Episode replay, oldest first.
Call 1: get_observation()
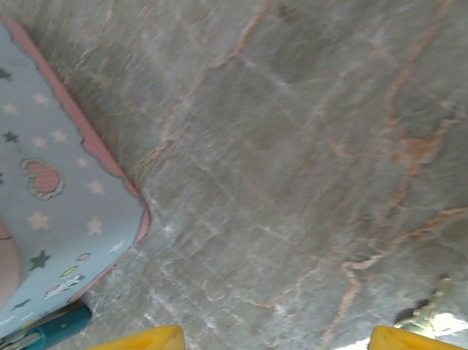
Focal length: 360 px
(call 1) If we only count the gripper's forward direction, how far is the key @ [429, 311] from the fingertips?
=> That'd be 24 mm.
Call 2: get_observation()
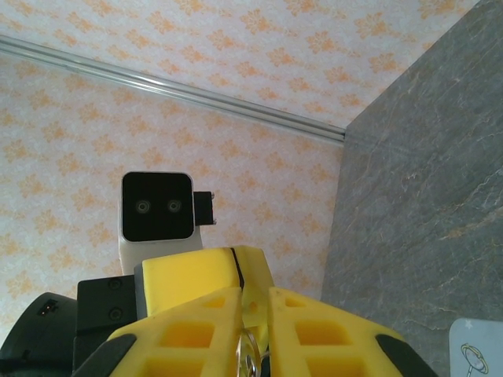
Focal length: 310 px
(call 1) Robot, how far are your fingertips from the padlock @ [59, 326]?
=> 136 mm in a straight line.
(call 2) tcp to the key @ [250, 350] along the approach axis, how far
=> About 6 mm.
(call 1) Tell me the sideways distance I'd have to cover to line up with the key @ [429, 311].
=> I'd say 51 mm right.
